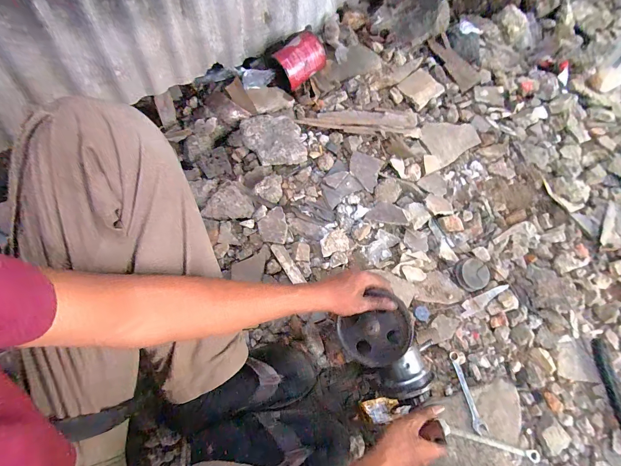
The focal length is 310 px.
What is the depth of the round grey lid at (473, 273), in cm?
68.4
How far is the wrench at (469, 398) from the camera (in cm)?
60.3
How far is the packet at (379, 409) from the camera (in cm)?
58.3
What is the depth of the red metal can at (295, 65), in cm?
83.0
